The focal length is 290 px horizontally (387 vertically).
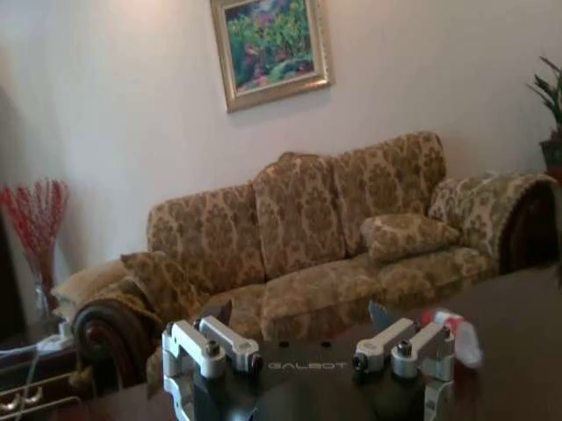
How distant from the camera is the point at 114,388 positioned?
4.350 ft

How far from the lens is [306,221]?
72.54 inches

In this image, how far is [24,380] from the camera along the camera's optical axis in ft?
4.619

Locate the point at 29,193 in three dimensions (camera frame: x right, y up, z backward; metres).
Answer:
(-1.795, 0.123, -2.021)

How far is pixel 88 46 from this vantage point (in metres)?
2.112

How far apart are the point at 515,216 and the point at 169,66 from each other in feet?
7.341

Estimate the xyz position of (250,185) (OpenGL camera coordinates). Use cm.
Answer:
(-21.3, 15.8, -194.1)

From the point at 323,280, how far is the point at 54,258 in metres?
1.926

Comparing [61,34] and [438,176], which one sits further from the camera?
[61,34]

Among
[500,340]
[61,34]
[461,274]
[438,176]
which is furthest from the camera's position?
[61,34]

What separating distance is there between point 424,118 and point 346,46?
0.721 m

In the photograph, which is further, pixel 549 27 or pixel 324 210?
pixel 549 27

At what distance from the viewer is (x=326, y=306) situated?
125.6cm

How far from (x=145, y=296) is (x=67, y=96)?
150.4 centimetres

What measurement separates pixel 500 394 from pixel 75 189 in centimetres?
257.5

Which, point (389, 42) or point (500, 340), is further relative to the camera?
point (389, 42)

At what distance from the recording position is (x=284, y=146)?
2.149 meters

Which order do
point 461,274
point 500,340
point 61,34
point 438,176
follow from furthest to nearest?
point 61,34
point 438,176
point 461,274
point 500,340

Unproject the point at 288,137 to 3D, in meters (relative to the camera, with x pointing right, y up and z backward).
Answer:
(0.048, 0.447, -2.149)

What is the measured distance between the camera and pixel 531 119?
215.2 centimetres

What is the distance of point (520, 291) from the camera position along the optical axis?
81.1cm

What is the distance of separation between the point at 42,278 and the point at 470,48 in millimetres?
3326

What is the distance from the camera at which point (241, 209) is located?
188.9cm
